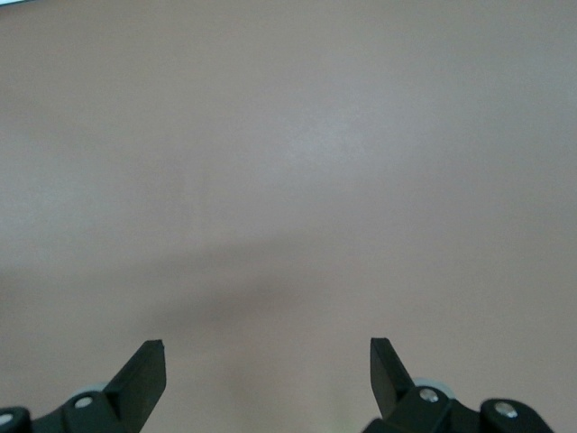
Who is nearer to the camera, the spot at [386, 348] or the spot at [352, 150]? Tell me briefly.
the spot at [386, 348]
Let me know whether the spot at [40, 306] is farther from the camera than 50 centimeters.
yep
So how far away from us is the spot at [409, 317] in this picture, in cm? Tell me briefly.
It's 65.1 centimeters away.
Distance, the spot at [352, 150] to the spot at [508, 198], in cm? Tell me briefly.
29.5 centimeters
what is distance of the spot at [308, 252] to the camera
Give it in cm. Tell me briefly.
Looks like 64.1 centimeters.
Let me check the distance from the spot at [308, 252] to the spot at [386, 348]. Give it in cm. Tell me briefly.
approx 50.5 centimeters
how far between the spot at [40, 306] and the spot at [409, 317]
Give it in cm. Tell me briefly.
I'd say 69.7 centimeters.
